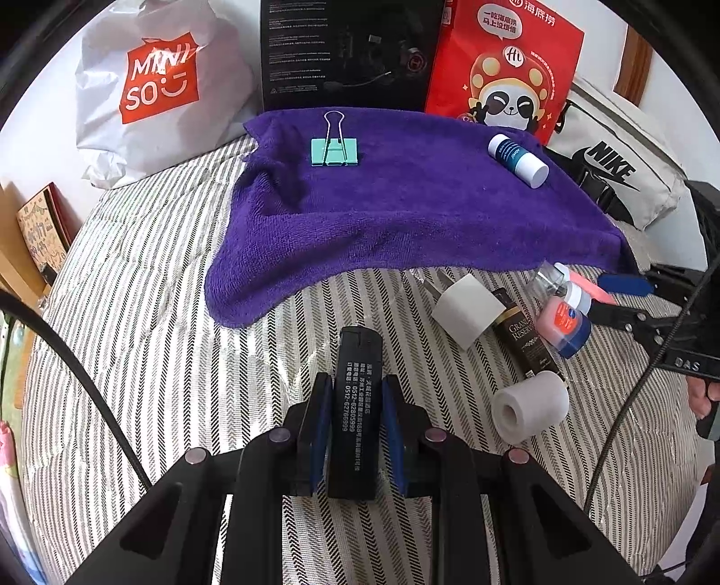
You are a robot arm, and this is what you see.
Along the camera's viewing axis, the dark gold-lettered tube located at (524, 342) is 13.5 cm out.
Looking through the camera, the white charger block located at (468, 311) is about 12.7 cm away.
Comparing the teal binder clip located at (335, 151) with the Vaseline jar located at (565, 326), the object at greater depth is the teal binder clip.
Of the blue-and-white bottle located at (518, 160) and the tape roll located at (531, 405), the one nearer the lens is the tape roll.
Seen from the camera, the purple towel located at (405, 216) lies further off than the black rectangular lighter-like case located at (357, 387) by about 2.2 cm.
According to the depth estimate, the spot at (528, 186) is 24.9 cm from the camera.
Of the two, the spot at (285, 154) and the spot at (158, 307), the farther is the spot at (285, 154).
